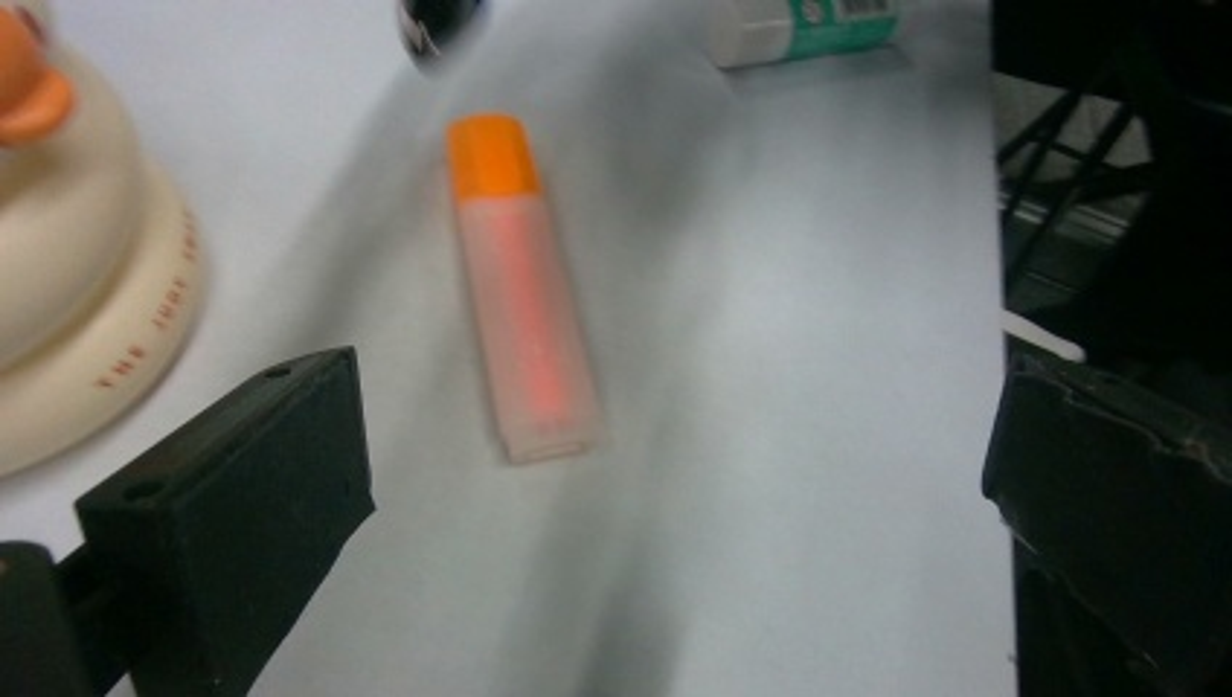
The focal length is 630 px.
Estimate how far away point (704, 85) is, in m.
0.256
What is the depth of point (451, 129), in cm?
20.2
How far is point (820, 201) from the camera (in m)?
0.235
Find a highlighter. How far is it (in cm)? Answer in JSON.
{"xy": [524, 291], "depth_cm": 17.5}
